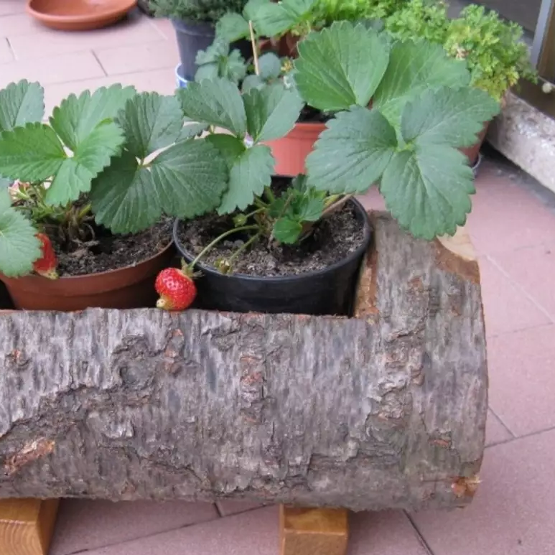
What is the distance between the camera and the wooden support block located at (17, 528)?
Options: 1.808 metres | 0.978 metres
0.978 metres
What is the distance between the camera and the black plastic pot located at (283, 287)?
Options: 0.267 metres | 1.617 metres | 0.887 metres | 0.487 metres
0.887 metres
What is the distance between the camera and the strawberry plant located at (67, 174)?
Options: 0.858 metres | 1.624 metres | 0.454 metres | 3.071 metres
0.858 metres
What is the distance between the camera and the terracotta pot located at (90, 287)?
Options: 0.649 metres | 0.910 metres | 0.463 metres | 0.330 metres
0.910 metres
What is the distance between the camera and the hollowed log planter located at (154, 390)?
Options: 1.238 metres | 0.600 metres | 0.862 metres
0.862 metres
